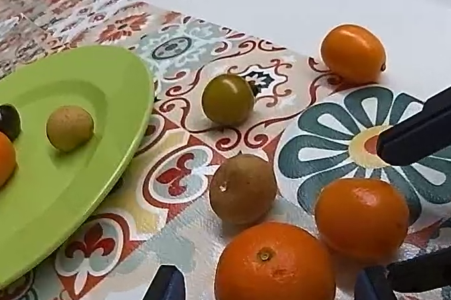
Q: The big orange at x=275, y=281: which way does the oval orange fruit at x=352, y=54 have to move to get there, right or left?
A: left
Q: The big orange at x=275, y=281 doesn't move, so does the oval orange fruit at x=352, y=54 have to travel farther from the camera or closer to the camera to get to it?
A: closer
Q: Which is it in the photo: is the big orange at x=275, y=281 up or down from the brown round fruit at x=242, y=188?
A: down
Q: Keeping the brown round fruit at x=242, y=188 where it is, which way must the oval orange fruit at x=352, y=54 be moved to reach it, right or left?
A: left
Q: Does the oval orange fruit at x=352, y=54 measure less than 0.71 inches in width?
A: no
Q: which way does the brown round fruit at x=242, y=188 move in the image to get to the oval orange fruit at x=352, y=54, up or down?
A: up
